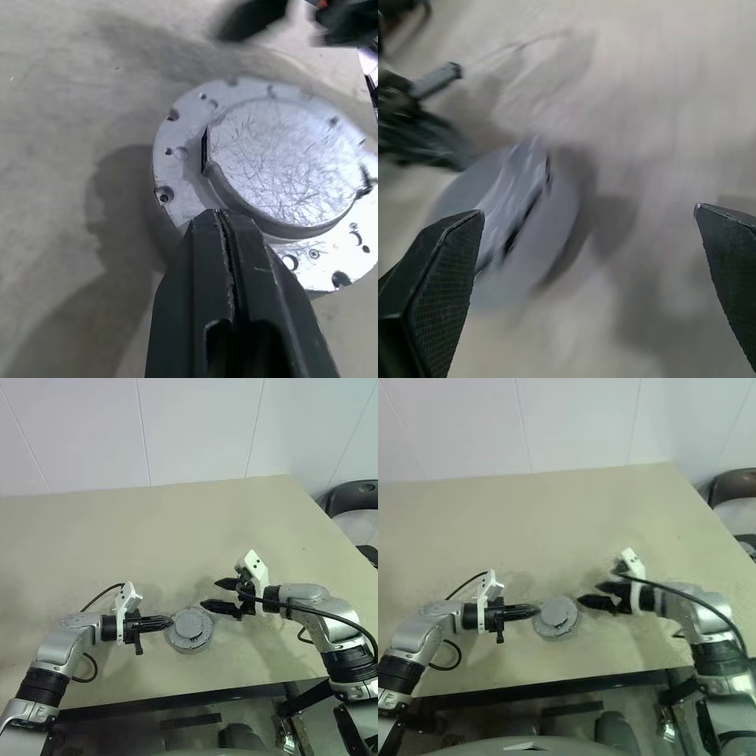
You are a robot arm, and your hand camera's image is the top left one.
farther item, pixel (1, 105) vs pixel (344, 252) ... Pixel (1, 105).
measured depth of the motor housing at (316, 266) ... 0.106 metres.
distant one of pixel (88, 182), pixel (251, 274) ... Pixel (88, 182).
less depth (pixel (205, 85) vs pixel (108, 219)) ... Pixel (108, 219).
